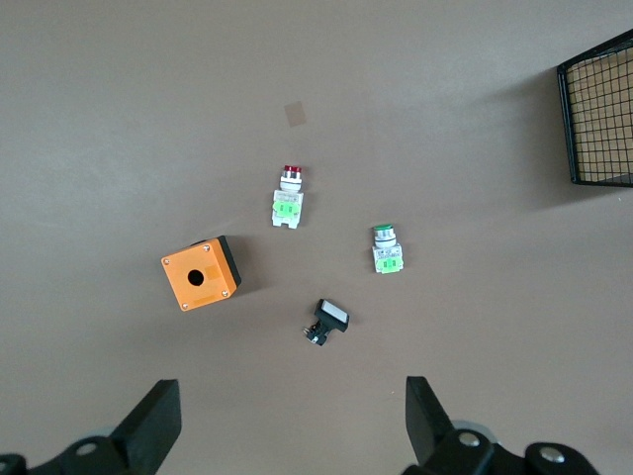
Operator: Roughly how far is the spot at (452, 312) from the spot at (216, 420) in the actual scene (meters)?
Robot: 0.403 m.
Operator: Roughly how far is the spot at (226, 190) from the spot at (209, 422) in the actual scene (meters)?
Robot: 0.368 m.
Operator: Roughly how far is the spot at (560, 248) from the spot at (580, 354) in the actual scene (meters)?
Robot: 0.166 m.
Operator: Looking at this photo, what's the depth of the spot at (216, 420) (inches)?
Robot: 23.8 in.
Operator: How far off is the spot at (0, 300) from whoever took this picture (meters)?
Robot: 0.579 m.
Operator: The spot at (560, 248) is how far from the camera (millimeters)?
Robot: 532 mm.
